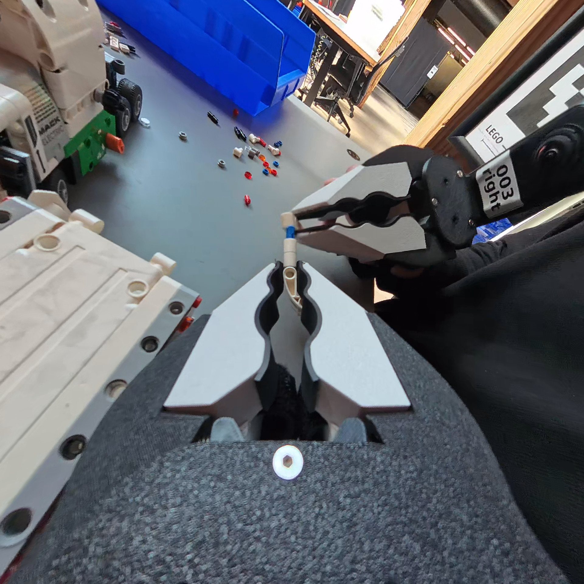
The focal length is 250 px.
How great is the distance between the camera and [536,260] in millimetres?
206

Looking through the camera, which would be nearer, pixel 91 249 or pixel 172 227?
pixel 91 249

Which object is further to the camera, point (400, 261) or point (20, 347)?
point (400, 261)

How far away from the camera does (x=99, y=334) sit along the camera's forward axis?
8.1cm

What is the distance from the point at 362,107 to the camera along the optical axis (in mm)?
4251

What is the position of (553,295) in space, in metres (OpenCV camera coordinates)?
(0.191, 0.003, 0.179)

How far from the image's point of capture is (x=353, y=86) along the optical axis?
9.383 feet

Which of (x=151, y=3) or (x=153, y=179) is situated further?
(x=151, y=3)

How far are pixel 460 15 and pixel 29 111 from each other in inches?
287.47

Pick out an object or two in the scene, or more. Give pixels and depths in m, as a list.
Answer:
- cream cylinder (290, 251): 0.134 m
- blue bin (227, 47): 0.314 m
- blue pin (289, 232): 0.141 m
- white panel assembly (63, 316): 0.079 m
- grey table (173, 205): 0.205 m

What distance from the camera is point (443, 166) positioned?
0.189m

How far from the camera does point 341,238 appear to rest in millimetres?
153

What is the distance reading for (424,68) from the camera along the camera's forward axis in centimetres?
492.0

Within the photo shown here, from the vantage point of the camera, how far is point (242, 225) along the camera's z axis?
23.5cm

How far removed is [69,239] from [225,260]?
11.6 cm

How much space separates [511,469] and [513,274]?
153 mm

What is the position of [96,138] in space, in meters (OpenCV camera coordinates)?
(-0.132, -0.104, 0.165)

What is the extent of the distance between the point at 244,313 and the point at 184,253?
0.117 metres
